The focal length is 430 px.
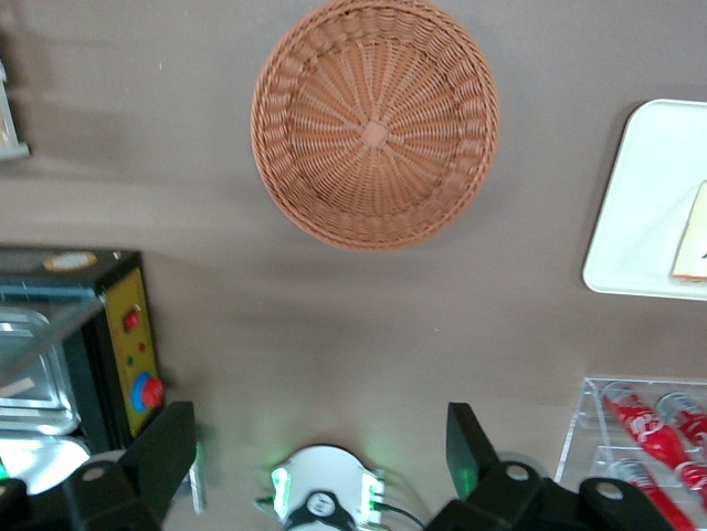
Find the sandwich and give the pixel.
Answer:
(692, 247)

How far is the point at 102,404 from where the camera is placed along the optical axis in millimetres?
570

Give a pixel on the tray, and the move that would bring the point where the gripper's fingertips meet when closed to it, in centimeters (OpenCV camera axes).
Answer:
(645, 198), offset (40.8, -15.2, 41.9)

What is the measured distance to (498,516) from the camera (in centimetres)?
8.6

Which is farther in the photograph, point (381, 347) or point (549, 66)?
point (381, 347)

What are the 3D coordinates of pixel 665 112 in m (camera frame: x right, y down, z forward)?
(0.393, -0.202, 0.541)

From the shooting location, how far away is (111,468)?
0.108 metres

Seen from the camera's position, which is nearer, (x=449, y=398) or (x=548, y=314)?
(x=548, y=314)

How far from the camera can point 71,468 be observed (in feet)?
2.084

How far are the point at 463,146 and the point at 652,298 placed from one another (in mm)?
379

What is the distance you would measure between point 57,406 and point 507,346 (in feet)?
2.194

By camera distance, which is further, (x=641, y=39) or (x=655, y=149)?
(x=655, y=149)

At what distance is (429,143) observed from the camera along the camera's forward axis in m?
0.553

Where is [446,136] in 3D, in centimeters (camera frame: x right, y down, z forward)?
(11.6, -17.3, 55.1)

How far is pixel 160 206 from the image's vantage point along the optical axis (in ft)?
1.959

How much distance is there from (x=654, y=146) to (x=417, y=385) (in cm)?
47.8

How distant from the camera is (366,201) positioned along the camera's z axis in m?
0.582

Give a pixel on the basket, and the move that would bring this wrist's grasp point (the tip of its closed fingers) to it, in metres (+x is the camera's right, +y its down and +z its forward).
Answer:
(375,123), offset (0.036, -0.241, 0.383)

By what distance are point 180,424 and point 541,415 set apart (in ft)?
2.367

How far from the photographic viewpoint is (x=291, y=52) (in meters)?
0.489
